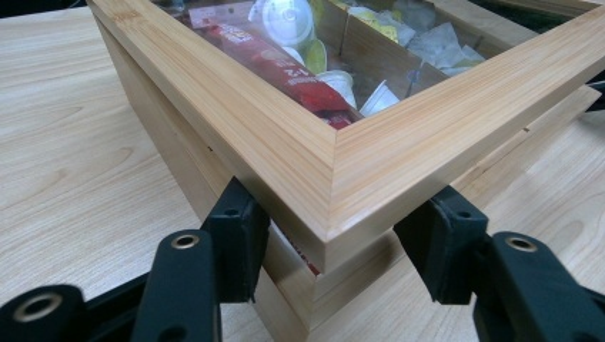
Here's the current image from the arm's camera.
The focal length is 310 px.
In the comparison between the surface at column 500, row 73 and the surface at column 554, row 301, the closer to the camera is the surface at column 554, row 301.
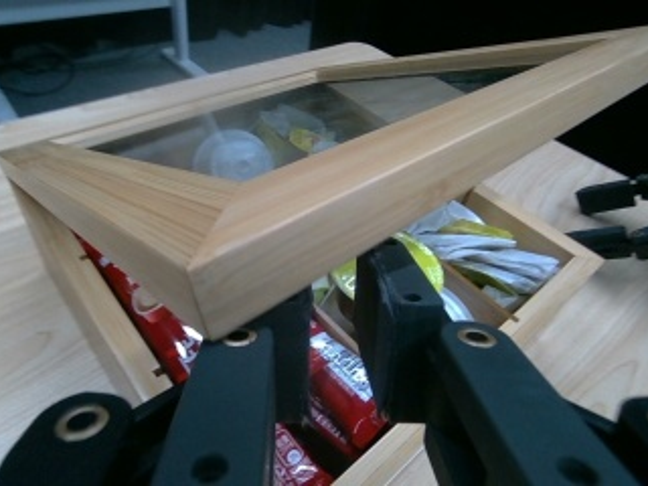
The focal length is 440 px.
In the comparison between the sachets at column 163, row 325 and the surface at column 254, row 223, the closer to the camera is the surface at column 254, row 223.
